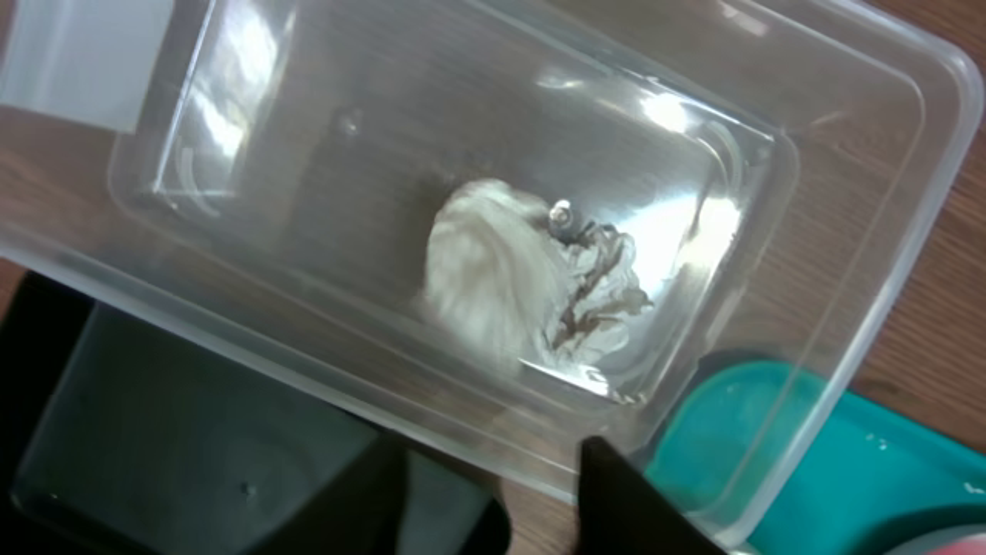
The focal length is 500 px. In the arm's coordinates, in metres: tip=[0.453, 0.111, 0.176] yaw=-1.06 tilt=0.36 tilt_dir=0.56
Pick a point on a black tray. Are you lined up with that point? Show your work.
Black tray: at (156, 449)
Going straight down, the gripper lands at: (498, 314)
Error right in the image: about -0.199 m
Error up in the image: about -0.087 m
Image right, in the arm's axes = (cos(yaw), sin(yaw)) = (cos(-1.06), sin(-1.06)) = (0.489, -0.872)
Image up, in the arm's axes = (-sin(yaw), cos(yaw)) = (0.872, 0.489)
Move = error right * image right + error up * image up = -0.199 * (0.489, -0.872) + (-0.087) * (0.872, 0.489) = (-0.173, 0.131) m
New position = tip + move = (0.453, 0.111) + (-0.173, 0.131) = (0.280, 0.242) m
Distance to move = sqrt((-0.173)^2 + 0.131^2) = 0.217 m
Lined up (within 0.02 m)? 0.217 >= 0.02, so no
